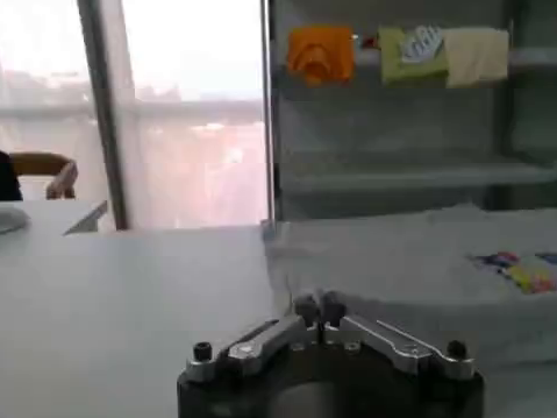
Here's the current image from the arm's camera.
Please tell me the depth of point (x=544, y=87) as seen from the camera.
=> 1.38 meters.
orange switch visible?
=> No.
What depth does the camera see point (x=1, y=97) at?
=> 1.66 meters.
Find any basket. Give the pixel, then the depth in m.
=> Can't see any basket.
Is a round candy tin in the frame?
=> No.
